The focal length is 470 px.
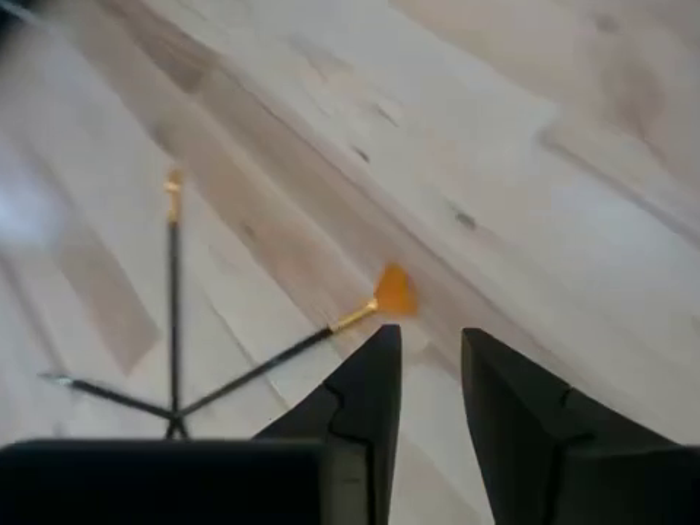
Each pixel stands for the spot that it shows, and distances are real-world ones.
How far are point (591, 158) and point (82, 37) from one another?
1.520ft

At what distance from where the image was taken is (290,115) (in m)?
0.317

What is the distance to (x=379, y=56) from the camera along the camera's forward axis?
0.290 m

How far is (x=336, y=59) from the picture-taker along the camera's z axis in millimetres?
306

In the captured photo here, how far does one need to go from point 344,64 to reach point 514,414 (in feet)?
0.908

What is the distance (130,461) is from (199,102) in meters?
0.366

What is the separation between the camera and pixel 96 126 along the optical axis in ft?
1.386

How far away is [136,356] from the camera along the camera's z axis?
34.7cm

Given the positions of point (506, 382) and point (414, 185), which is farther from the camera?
point (414, 185)

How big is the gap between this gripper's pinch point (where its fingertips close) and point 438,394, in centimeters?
13.8

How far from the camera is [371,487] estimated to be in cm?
6.1

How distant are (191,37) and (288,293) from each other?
0.231 meters

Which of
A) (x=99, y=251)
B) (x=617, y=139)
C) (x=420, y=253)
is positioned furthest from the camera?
(x=99, y=251)

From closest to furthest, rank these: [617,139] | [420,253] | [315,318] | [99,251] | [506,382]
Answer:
[506,382]
[617,139]
[420,253]
[315,318]
[99,251]

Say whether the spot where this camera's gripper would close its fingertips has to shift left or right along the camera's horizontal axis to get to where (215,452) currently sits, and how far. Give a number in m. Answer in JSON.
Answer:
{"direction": "left", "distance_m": 0.030}

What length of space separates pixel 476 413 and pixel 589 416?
0.099 ft

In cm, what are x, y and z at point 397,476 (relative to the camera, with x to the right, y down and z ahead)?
(2.4, 10.9, 23.9)

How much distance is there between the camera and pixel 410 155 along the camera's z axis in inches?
10.53

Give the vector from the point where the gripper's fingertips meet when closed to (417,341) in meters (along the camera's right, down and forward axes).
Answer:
(0.016, 0.022, 0.138)

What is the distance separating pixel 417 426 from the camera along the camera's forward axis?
23.8 cm

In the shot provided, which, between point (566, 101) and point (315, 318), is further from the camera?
point (315, 318)

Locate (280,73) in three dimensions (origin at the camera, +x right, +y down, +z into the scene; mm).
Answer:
(-46, -129, 328)

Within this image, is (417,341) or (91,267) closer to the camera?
(417,341)

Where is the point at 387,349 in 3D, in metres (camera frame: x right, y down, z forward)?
(0.007, 0.017, 0.091)

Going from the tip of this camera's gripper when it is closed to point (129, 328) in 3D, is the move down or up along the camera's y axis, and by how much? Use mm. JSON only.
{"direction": "down", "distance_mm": 29}

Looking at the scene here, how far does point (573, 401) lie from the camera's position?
0.068 meters

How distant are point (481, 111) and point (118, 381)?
12.04 inches
